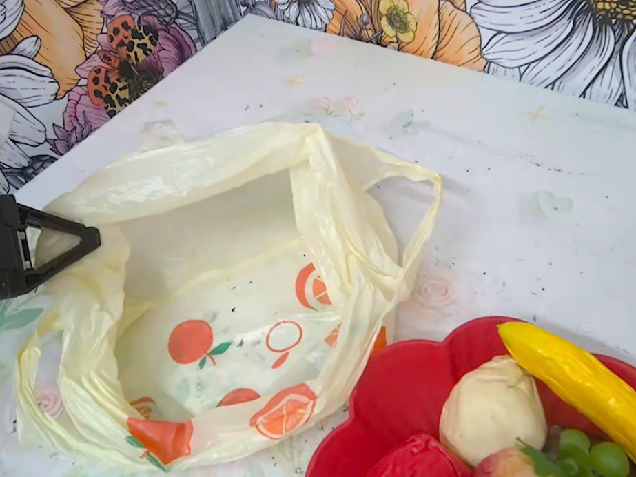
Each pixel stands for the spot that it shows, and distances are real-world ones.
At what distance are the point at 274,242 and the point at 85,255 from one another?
17.9 centimetres

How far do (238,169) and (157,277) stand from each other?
0.486 ft

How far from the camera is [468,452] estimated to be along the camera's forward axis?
11.23 inches

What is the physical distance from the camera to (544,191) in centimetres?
48.0

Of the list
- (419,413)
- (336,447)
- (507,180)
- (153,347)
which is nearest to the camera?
(336,447)

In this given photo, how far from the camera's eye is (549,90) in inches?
22.76

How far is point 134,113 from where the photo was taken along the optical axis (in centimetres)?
69.4

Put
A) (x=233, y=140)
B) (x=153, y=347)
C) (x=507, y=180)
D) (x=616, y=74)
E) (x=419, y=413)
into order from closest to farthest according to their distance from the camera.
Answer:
(x=419, y=413), (x=233, y=140), (x=153, y=347), (x=507, y=180), (x=616, y=74)

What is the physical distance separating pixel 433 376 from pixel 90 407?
0.254 m

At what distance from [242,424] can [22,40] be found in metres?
0.587

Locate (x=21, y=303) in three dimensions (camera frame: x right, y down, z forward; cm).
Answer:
(-31.8, 6.7, 49.9)

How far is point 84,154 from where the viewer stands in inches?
25.63

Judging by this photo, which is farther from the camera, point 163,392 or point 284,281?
point 284,281

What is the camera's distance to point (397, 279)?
1.196ft

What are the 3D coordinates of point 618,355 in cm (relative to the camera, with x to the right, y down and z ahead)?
(24.1, 8.9, 36.4)

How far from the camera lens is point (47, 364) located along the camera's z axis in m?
0.366

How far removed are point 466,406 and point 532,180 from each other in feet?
0.928

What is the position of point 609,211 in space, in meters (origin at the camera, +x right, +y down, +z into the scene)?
(0.286, -0.023, 0.452)

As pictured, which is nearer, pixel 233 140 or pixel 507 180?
pixel 233 140

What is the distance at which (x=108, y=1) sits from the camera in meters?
0.712

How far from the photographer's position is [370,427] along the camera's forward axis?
326 mm

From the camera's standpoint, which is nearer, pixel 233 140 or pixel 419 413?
pixel 419 413

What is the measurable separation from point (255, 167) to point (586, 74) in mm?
418
